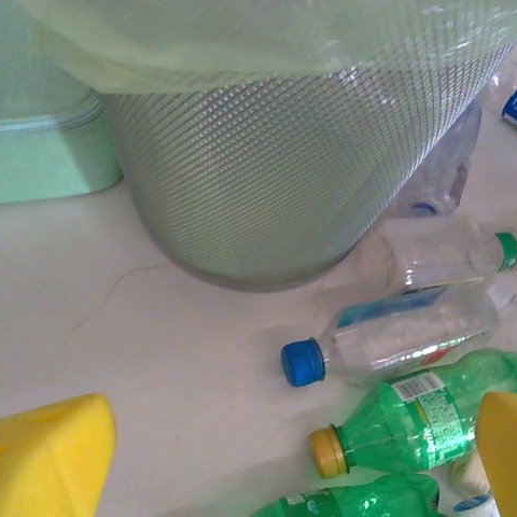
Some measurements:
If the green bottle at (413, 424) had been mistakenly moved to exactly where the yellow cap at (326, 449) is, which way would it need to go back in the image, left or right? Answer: right
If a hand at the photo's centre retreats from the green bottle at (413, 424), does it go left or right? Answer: left
